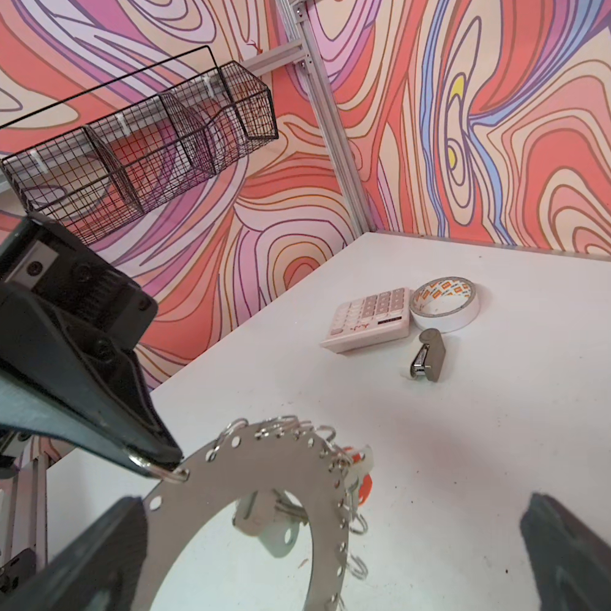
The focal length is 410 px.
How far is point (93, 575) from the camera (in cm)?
7.5
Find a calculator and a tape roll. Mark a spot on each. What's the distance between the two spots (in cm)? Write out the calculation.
Calculator: at (371, 320), depth ≈ 57.3 cm
Tape roll: at (445, 302), depth ≈ 55.3 cm
Offset in the image plane ≈ 10.0 cm
Depth offset = 57.3 − 55.3 = 2.0 cm
Distance = √(offset in the image plane² + depth offset²) = √(10.0² + 2.0²) = 10.2 cm
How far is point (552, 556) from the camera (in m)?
0.084
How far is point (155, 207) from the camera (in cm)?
65.1
